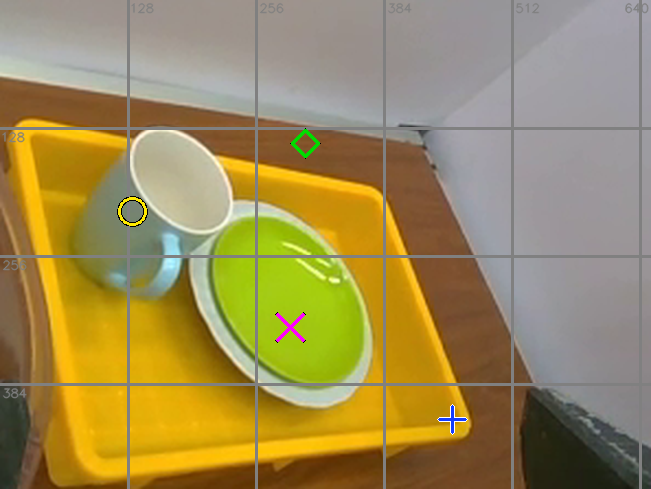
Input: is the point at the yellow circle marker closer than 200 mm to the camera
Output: No
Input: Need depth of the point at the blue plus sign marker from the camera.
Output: Estimated at 725 mm.
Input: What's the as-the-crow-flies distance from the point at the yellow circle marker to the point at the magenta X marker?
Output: Approximately 179 mm.
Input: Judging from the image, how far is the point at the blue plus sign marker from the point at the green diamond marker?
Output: They're about 326 mm apart.
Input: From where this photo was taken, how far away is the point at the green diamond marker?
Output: I'd say 887 mm.
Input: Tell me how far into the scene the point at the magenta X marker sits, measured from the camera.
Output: The camera is 672 mm from the point at the magenta X marker.
